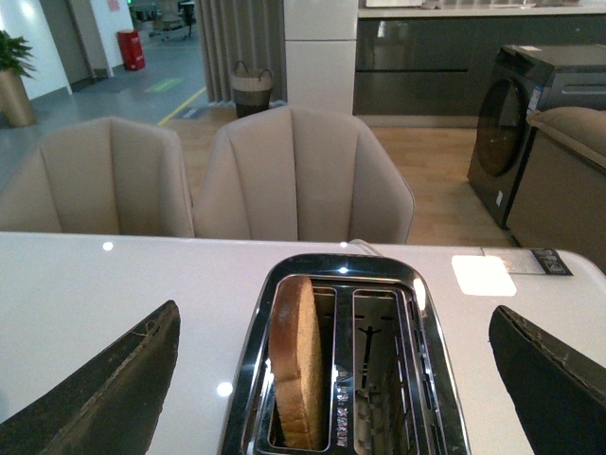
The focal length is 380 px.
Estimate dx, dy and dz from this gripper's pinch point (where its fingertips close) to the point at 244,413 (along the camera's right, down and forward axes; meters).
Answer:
(-0.046, 0.095, 0.142)

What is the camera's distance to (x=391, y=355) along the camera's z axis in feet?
1.133

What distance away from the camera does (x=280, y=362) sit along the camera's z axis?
0.726ft

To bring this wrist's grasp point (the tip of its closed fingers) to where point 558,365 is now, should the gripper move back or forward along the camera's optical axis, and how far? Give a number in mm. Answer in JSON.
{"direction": "back", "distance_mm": 25}

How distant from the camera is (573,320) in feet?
1.881

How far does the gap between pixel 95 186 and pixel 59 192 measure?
8.3 cm

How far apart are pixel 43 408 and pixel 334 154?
2.854 feet

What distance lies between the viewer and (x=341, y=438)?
227mm

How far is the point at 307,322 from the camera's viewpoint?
269 mm

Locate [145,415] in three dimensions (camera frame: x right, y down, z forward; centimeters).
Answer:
(-3.5, 4.0, 8.2)

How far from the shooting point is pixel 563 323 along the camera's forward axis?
1.869 feet

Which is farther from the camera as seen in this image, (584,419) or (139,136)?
(139,136)

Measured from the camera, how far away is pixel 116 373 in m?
0.072

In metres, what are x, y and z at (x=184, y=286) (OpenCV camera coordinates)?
(-0.205, 0.094, 0.649)

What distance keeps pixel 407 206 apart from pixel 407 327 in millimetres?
591

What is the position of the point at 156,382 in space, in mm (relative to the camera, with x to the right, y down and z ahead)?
(-34, 35, 86)

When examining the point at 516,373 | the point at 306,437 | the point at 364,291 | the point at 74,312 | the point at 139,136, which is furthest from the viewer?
the point at 139,136

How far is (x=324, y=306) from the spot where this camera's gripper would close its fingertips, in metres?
0.254

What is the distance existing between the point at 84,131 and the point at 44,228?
245 millimetres

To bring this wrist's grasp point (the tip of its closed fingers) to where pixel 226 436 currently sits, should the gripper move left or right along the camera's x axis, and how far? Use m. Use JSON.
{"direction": "left", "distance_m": 0.055}

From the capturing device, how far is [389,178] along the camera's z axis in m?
0.867

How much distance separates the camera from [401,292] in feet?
1.105

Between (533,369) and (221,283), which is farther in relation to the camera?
(221,283)

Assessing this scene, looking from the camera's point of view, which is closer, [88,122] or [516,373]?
[516,373]

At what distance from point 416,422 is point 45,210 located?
93.0 cm

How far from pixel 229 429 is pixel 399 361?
0.138 m

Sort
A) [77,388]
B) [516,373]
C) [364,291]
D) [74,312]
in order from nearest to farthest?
[77,388] < [516,373] < [364,291] < [74,312]
